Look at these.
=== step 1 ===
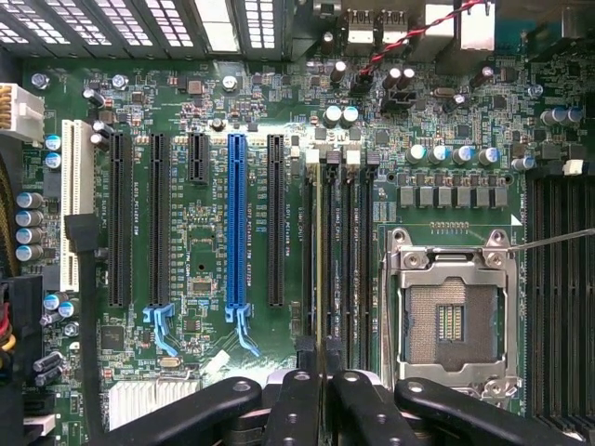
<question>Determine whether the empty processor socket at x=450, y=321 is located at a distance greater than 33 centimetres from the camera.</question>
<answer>no</answer>
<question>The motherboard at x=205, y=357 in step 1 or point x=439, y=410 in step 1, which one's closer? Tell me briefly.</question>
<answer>Going with point x=439, y=410 in step 1.</answer>
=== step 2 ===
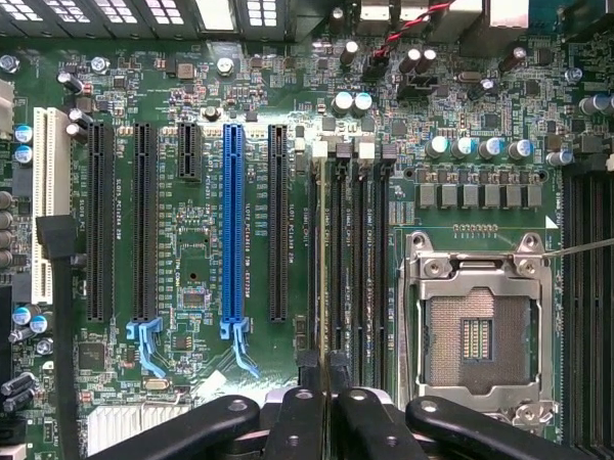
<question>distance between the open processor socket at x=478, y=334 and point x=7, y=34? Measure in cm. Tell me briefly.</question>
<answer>Around 26.3 centimetres.</answer>
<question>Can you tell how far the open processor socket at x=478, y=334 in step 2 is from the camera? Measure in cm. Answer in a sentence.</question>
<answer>The depth is 19.4 centimetres.</answer>
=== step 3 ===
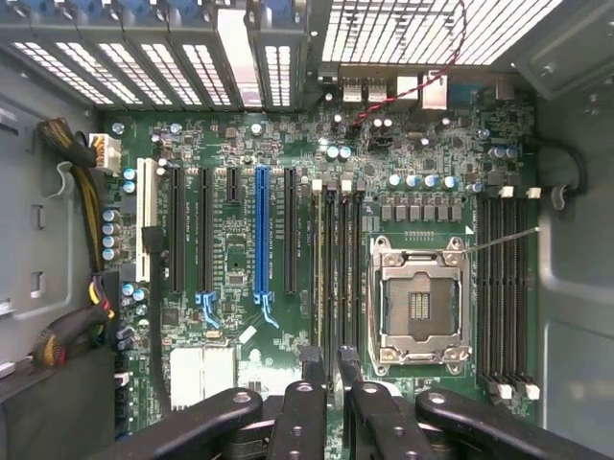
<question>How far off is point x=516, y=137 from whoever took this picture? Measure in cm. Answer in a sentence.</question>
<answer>It's 28.5 centimetres away.</answer>
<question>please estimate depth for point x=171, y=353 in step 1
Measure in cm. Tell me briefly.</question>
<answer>About 18.2 centimetres.</answer>
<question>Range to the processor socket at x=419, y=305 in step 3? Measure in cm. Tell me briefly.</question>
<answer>Estimated at 27.7 centimetres.</answer>
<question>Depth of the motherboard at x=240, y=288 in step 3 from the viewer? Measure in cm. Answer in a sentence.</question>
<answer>It's about 27.6 centimetres away.</answer>
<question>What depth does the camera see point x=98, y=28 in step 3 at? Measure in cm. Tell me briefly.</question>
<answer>Depth: 16.7 centimetres.</answer>
